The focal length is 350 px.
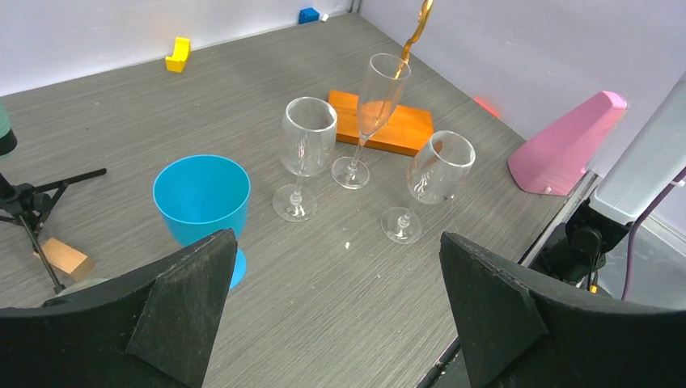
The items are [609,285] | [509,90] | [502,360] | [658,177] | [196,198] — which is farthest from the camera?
[509,90]

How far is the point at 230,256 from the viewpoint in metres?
0.142

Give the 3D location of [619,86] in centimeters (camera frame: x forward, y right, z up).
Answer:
(64.6, 51.7, 20.3)

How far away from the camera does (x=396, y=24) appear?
35.88 inches

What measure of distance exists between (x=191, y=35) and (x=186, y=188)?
1.605 ft

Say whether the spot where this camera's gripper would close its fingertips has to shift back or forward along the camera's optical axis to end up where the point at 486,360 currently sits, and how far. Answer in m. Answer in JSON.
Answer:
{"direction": "back", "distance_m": 0.047}

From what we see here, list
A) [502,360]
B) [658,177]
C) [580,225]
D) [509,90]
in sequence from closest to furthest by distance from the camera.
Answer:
[502,360], [658,177], [580,225], [509,90]

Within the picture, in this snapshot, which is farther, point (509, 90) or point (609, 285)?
point (509, 90)

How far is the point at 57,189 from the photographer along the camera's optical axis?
445mm

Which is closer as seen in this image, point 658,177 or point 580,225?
point 658,177

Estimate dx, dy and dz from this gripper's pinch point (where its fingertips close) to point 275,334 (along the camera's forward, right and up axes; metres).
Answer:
(0.268, -0.078, -0.149)

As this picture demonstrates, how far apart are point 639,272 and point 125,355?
78.6 centimetres

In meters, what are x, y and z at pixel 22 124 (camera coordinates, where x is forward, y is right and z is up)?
(0.509, -0.472, 0.104)

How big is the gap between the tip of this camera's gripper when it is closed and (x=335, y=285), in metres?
0.338

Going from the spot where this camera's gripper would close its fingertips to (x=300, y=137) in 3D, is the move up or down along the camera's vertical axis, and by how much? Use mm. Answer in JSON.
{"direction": "up", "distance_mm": 82}

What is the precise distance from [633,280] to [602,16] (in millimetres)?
467

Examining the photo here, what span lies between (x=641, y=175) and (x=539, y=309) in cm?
47.0

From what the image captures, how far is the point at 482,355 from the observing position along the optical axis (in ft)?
0.347

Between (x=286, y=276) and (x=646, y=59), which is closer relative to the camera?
(x=286, y=276)

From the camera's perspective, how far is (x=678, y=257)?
65.1cm

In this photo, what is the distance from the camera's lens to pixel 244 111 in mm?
630

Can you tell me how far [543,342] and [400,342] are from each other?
1.327 ft

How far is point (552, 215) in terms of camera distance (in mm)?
648

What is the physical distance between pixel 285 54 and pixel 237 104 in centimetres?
20.2

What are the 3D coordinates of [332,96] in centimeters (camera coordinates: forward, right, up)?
(67.7, -2.1, 19.1)

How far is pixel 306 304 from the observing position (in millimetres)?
448

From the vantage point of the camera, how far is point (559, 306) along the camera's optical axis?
7.0 centimetres
